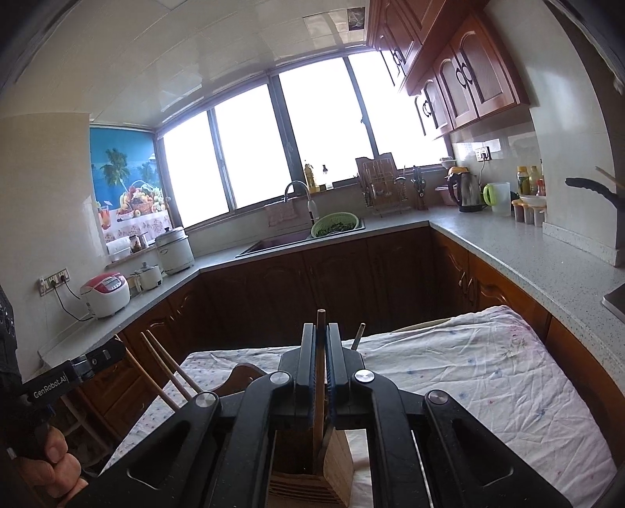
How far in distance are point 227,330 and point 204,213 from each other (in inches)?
47.71

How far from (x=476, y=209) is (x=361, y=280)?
777 millimetres

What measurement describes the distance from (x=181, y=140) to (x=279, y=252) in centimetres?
177.9

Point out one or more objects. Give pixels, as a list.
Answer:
- upright chopstick (321, 313)
- grey counter (527, 254)

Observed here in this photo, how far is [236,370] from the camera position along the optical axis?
0.634 ft

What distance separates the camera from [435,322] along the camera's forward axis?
44.1 centimetres

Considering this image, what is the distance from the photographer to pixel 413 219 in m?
1.219

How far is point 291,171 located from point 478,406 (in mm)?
1978

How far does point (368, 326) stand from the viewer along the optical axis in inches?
55.53

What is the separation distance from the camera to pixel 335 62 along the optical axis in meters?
1.514

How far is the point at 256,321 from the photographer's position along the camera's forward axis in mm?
1514

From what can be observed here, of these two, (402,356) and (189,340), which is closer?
(402,356)

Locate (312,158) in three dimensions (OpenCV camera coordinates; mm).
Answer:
(-45, -906, 1836)

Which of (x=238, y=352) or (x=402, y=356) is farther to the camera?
(x=238, y=352)

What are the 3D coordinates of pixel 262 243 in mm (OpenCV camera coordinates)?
(-409, -185, 1741)

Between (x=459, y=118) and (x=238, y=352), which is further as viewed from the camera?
(x=459, y=118)

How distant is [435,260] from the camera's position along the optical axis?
3.782 feet

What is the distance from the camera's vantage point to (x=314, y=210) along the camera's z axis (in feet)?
5.391
